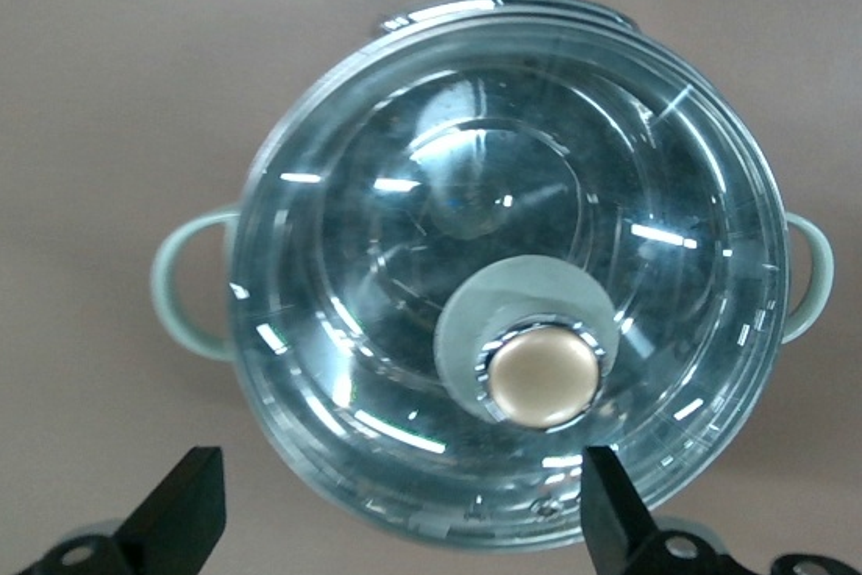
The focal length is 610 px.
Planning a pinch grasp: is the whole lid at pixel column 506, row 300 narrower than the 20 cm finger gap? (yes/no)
no
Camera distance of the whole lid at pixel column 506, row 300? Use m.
0.212
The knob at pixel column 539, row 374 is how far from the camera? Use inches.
7.8
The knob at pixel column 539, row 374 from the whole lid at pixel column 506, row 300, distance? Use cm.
2.8
